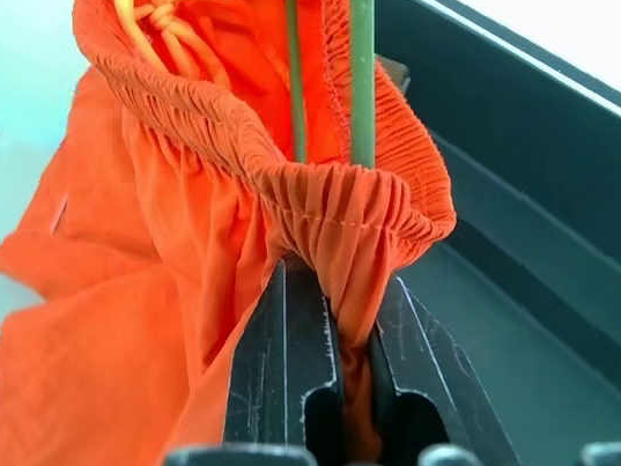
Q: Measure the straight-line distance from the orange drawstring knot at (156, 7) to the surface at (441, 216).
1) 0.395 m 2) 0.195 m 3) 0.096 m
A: 3
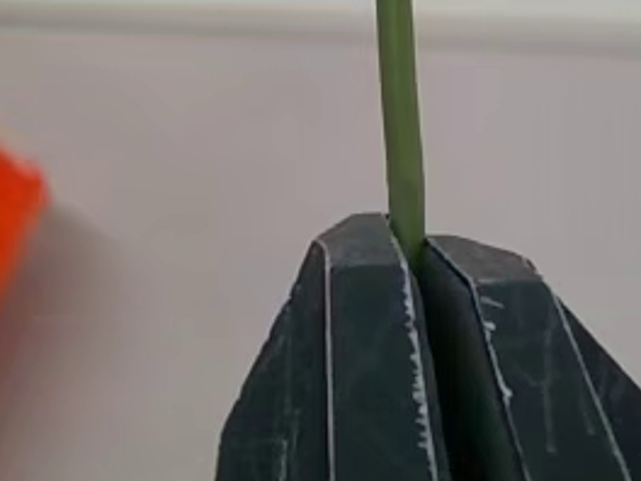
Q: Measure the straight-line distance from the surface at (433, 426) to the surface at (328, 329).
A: 0.012 m
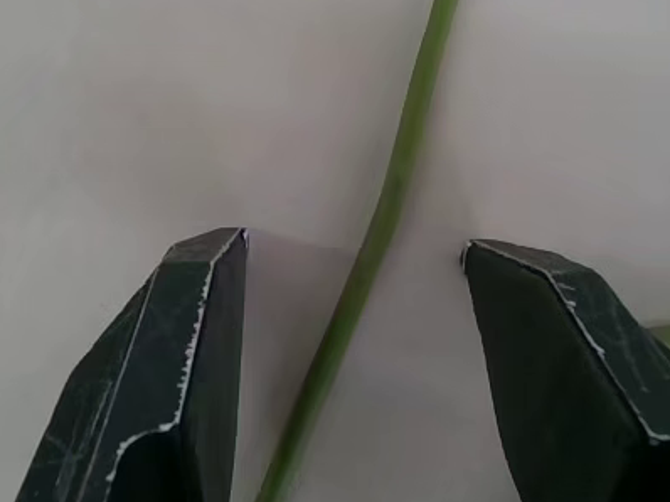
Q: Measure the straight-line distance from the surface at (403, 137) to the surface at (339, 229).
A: 0.019 m
